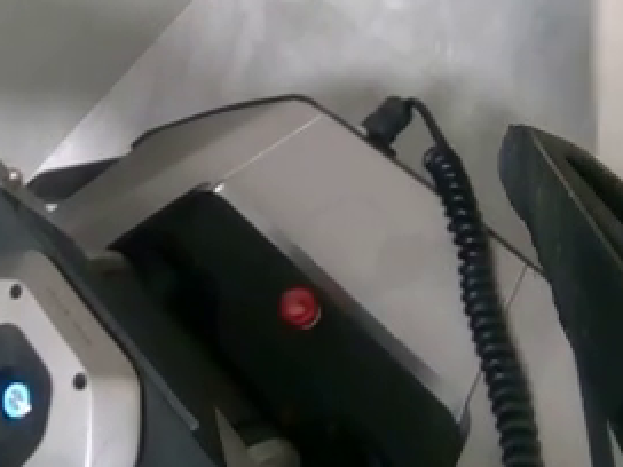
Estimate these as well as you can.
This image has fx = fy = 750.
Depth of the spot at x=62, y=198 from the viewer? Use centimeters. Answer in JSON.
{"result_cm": 63.8}
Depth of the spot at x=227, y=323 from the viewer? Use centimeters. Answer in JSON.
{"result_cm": 56.4}
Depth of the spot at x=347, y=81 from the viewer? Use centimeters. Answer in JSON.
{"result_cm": 83.0}
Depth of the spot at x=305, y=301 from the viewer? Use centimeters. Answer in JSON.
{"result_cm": 54.9}
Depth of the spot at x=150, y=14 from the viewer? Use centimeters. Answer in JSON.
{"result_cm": 90.5}
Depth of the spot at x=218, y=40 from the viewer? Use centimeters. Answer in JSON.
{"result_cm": 89.8}
